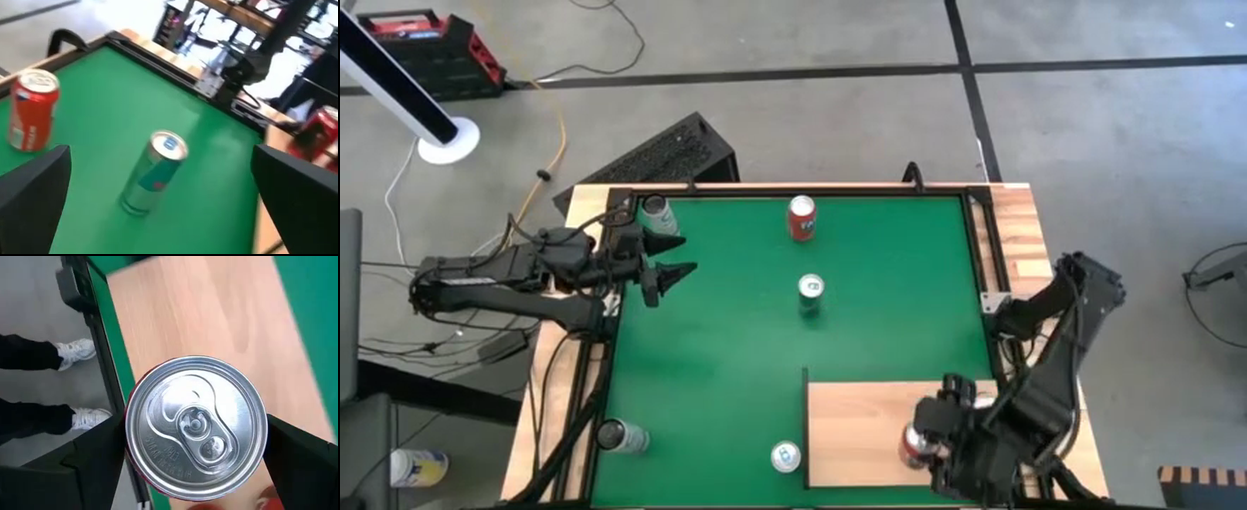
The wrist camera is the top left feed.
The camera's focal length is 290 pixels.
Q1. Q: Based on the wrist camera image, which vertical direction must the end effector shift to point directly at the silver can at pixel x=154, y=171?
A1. down

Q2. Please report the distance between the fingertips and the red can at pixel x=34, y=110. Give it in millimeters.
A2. 315

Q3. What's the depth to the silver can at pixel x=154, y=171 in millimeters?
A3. 372

